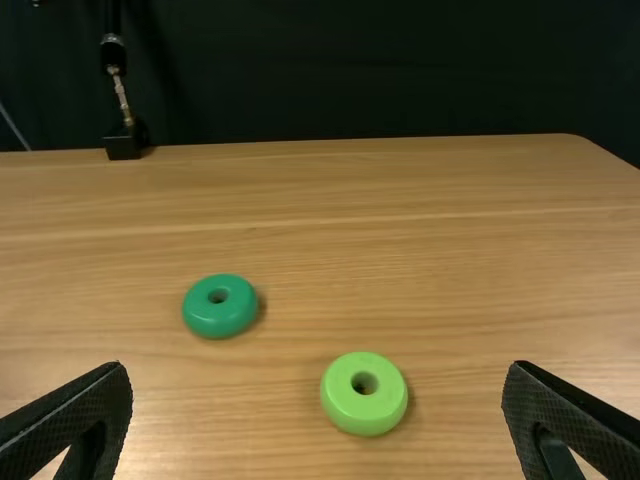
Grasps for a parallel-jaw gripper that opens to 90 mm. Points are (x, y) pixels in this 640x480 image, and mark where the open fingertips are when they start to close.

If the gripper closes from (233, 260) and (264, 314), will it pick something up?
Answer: No

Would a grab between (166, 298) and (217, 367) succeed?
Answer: No

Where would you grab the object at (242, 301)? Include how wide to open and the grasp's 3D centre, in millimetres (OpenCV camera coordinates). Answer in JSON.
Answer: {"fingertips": [[170, 325], [270, 300]], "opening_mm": 79, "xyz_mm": [-72, 56, 307]}

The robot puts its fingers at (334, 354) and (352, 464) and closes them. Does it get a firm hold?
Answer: Yes

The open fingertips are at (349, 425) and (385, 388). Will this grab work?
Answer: No

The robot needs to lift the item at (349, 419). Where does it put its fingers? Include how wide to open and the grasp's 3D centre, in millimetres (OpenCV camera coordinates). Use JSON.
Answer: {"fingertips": [[304, 391], [422, 411]], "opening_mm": 75, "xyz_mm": [30, 100, 243]}

